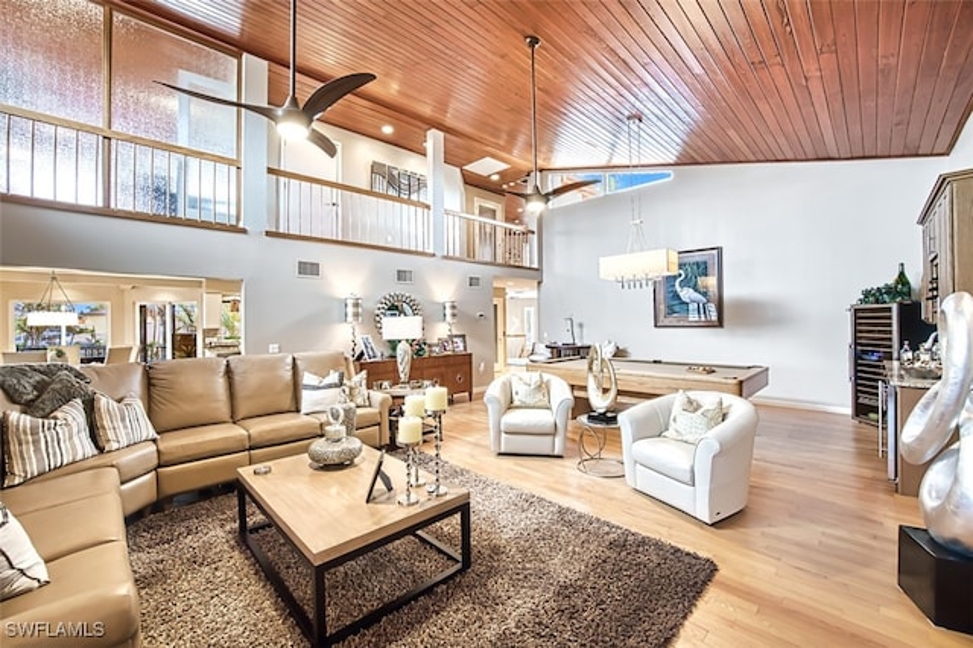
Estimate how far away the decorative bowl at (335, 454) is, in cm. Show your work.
Opposite edges: (307, 452), (363, 449)
True span ≈ 34.9 cm
Apparent span = √((363 - 307)² + (452 - 449)²) = 56 px
Focal length ≈ 420 px
Distance = focal length · true span / apparent span = 420 · 34.9 / 56 = 261.8 cm
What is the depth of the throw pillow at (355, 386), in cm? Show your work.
Opposite edges: (362, 370), (362, 406)
True span ≈ 34.3 cm
Apparent span = 406 - 370 = 36 px
Distance = focal length · true span / apparent span = 420 · 34.3 / 36 = 400.2 cm
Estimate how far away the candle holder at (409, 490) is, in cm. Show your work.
Opposite edges: (404, 445), (409, 506)
True span ≈ 31.3 cm
Apparent span = √((409 - 404)² + (506 - 445)²) = 61 px
Distance = focal length · true span / apparent span = 420 · 31.3 / 61 = 215.5 cm
